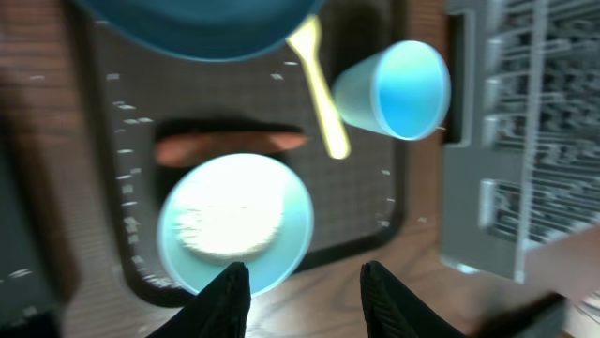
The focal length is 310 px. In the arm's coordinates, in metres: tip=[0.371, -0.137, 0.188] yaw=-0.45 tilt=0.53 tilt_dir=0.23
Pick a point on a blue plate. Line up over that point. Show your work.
Blue plate: pixel (197, 29)
Going straight down, the gripper lands at: (212, 182)
Gap right in the image ≈ -0.009 m
Gap up in the image ≈ 0.122 m
Image right, in the arm's axes = (cos(yaw), sin(yaw)) = (cos(-0.45), sin(-0.45)) = (0.900, -0.435)
Image up, in the arm's axes = (-sin(yaw), cos(yaw)) = (0.435, 0.900)
Move = gap right × image right + gap up × image up = -0.009 × (0.900, -0.435) + 0.122 × (0.435, 0.900) = (0.045, 0.114) m
New position = tip + move = (0.371, -0.137) + (0.045, 0.114) = (0.416, -0.023) m
Distance to move = √(0.045² + 0.114²) = 0.123 m
Lined up before moving (within 0.02 m)? 0.123 ≥ 0.02, so no
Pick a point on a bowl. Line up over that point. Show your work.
Bowl: pixel (247, 175)
Going straight down, the gripper lands at: (212, 182)
Gap right in the image ≈ 0.030 m
Gap up in the image ≈ 0.005 m
Image right, in the arm's axes = (cos(yaw), sin(yaw)) = (cos(-0.45), sin(-0.45)) = (0.900, -0.435)
Image up, in the arm's axes = (-sin(yaw), cos(yaw)) = (0.435, 0.900)
Move = gap right × image right + gap up × image up = 0.030 × (0.900, -0.435) + 0.005 × (0.435, 0.900) = (0.029, -0.009) m
New position = tip + move = (0.371, -0.137) + (0.029, -0.009) = (0.400, -0.146) m
Distance to move = √(0.029² + (-0.009)²) = 0.030 m
Lined up before moving (within 0.02 m)? 0.030 ≥ 0.02, so no
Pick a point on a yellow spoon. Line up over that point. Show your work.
Yellow spoon: pixel (303, 40)
Going straight down, the gripper lands at: (212, 182)
Gap right in the image ≈ 0.084 m
Gap up in the image ≈ 0.126 m
Image right, in the arm's axes = (cos(yaw), sin(yaw)) = (cos(-0.45), sin(-0.45)) = (0.900, -0.435)
Image up, in the arm's axes = (-sin(yaw), cos(yaw)) = (0.435, 0.900)
Move = gap right × image right + gap up × image up = 0.084 × (0.900, -0.435) + 0.126 × (0.435, 0.900) = (0.130, 0.077) m
New position = tip + move = (0.371, -0.137) + (0.130, 0.077) = (0.501, -0.060) m
Distance to move = √(0.130² + 0.077²) = 0.151 m
Lined up before moving (within 0.02 m)? 0.151 ≥ 0.02, so no
